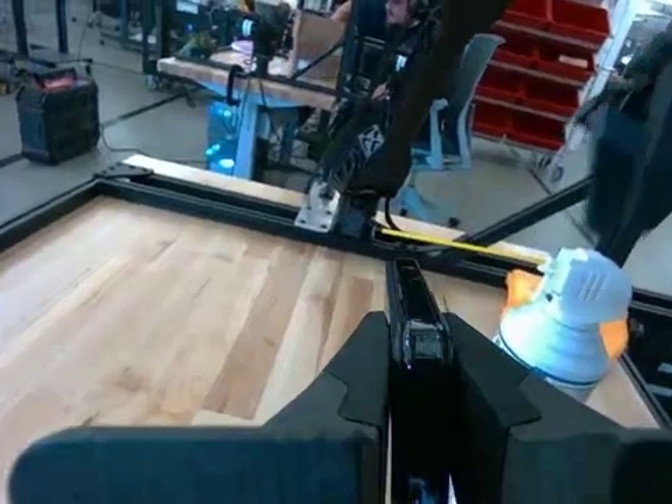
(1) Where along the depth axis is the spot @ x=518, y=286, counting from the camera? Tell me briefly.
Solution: 59.6 cm or so.
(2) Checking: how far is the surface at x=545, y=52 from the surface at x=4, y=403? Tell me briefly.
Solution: Estimated: 501.7 cm.
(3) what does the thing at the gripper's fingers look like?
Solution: a dark, shiny, narrow object
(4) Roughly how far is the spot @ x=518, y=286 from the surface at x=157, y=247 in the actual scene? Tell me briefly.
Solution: approx 47.2 cm
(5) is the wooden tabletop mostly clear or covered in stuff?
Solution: the wooden tabletop is mostly clear.
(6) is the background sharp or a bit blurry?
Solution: a bit blurry
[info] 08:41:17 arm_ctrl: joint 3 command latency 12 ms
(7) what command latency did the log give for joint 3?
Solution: 12 ms
